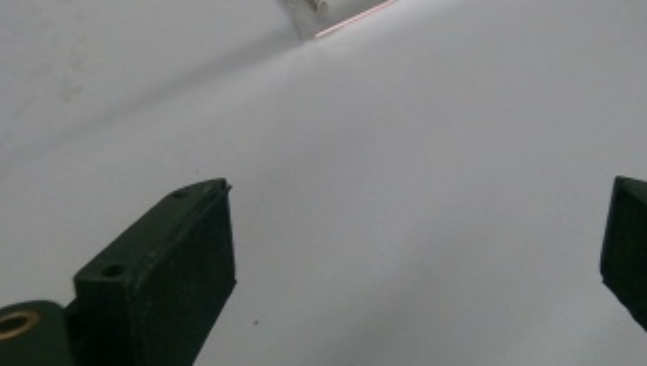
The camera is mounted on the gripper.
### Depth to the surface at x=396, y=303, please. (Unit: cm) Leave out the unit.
15.9

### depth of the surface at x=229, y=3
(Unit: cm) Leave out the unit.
27.7

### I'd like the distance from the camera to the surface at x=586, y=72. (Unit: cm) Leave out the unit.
20.9

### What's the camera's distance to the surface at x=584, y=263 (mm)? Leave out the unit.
156

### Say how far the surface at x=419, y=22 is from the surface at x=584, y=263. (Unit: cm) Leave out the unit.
15.3

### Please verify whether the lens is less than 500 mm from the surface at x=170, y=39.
Yes

